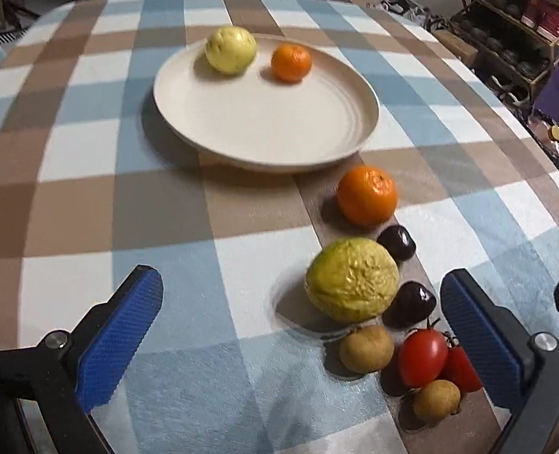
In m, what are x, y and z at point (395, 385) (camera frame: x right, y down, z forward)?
(0.070, 0.104, 0.187)

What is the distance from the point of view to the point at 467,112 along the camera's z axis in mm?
394

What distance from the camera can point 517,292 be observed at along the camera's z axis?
0.238 metres

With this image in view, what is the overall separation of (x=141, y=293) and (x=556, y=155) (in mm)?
1066

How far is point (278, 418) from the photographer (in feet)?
0.554

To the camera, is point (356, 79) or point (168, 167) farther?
point (356, 79)

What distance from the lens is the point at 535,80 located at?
1.204 metres

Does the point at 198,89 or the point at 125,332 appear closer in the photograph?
the point at 125,332

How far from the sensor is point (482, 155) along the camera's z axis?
339 mm

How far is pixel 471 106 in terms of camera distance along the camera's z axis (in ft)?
1.327

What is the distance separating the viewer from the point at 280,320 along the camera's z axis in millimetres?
204

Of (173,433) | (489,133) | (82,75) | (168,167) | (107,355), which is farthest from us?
(489,133)

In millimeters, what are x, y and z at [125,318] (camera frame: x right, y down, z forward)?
(-43, 27, 85)

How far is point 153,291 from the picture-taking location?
105mm

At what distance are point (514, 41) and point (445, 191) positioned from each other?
1780 millimetres

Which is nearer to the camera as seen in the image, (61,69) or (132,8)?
(61,69)

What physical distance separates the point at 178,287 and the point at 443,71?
0.509m

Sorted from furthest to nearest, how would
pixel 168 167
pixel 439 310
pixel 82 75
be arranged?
pixel 82 75 > pixel 168 167 > pixel 439 310

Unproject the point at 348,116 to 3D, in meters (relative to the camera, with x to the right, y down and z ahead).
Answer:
(0.070, -0.112, 0.322)

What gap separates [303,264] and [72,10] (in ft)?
1.900

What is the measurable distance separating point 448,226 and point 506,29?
6.175 feet

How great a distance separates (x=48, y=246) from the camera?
19.8 cm

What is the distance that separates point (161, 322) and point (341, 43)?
1.468 ft
